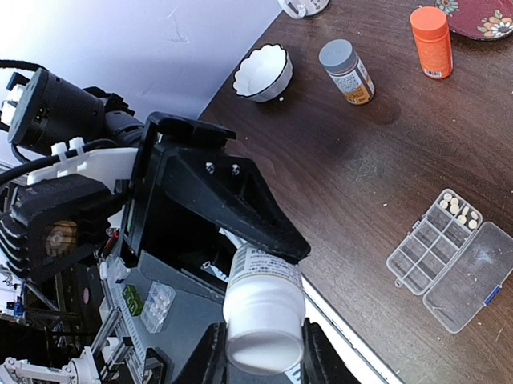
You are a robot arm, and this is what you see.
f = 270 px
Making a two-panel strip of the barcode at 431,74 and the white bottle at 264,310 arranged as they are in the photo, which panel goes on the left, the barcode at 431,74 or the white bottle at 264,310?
the white bottle
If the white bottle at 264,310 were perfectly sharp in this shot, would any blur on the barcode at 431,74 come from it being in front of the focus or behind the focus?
behind the focus
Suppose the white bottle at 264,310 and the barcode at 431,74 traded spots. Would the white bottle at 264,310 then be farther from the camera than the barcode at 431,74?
yes
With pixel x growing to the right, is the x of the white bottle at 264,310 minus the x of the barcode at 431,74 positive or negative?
negative
